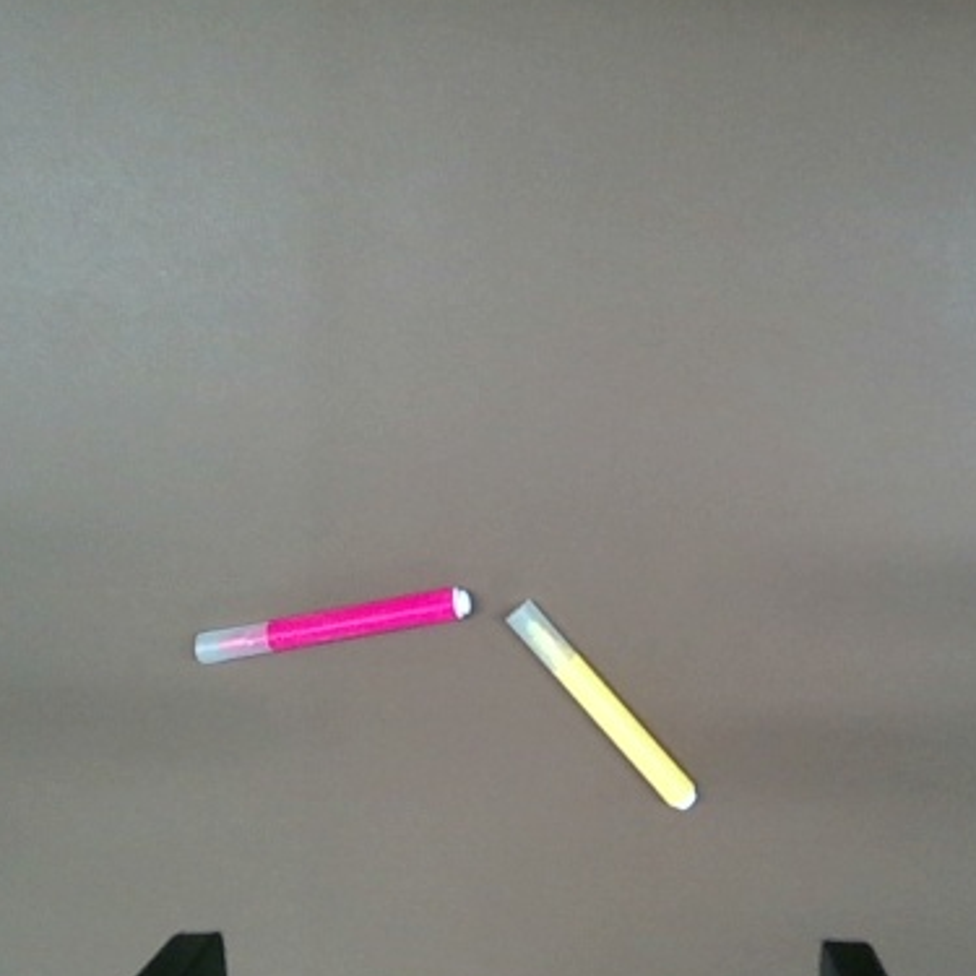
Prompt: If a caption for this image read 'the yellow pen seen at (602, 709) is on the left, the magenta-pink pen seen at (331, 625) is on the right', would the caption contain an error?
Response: yes

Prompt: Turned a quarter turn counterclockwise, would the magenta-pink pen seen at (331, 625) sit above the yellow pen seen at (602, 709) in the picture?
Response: no

